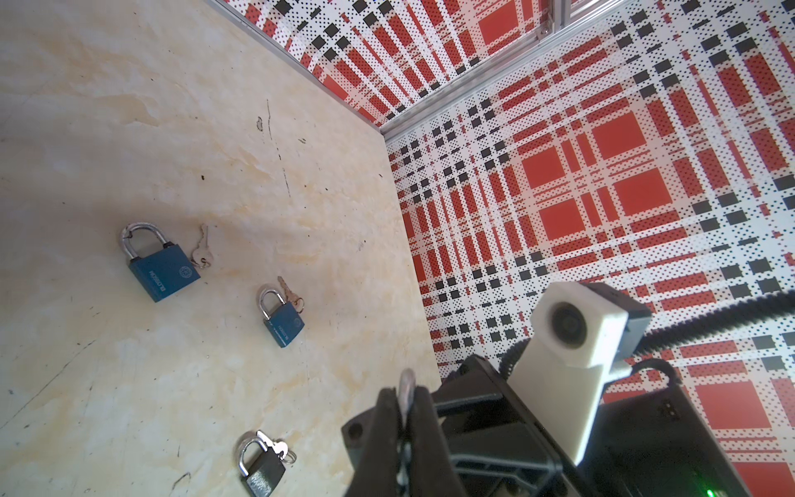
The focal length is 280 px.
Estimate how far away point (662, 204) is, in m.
0.518
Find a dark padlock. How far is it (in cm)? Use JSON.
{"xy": [261, 478], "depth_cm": 25.4}
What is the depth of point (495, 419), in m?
0.155
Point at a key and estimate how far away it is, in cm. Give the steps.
Pixel: (202, 256)
Opposite edges: (202, 225), (202, 268)
Apparent span = 268 − 225 = 43 px
Actual span ≈ 4.2 cm
Distance = focal length × actual span / apparent span = 280 × 4.2 / 43 = 27.3 cm
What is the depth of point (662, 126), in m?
0.523
